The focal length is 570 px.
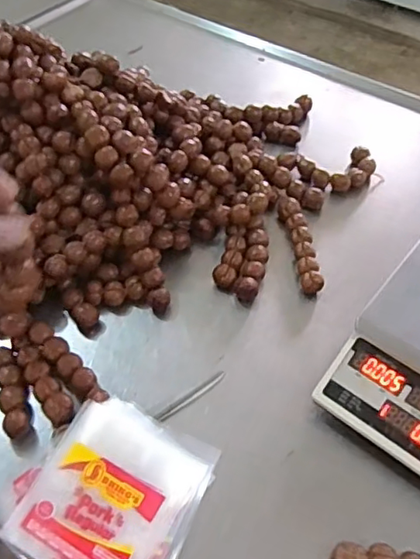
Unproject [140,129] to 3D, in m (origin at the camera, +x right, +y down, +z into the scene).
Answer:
(-0.111, -0.240, 0.896)

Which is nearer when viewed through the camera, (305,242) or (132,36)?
(305,242)

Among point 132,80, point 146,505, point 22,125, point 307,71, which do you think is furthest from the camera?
point 307,71

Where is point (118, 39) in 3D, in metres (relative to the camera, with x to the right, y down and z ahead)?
(-0.231, -0.608, 1.413)

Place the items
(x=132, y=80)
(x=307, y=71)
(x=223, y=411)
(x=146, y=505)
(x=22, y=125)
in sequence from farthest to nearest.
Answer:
(x=307, y=71)
(x=132, y=80)
(x=22, y=125)
(x=223, y=411)
(x=146, y=505)

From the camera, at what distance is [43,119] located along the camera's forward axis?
2.836ft

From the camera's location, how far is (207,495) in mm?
689

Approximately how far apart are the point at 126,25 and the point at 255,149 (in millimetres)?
644

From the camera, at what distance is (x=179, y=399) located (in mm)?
779

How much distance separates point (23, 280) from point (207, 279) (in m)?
0.340

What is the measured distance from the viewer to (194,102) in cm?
114.9

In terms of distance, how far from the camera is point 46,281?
34.08 inches

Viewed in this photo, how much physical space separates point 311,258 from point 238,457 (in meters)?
0.337

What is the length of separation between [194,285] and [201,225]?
0.099 metres

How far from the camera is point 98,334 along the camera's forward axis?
0.850 meters

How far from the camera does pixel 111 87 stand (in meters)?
0.949

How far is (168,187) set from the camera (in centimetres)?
87.1

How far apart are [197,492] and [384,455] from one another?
0.233 metres

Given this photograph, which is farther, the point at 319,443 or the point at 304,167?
the point at 304,167

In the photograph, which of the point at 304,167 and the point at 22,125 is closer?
the point at 22,125

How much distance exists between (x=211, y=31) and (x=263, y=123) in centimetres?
41.7

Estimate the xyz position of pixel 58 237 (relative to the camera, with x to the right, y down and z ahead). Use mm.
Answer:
(-234, -66, 865)

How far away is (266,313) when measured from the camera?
881mm
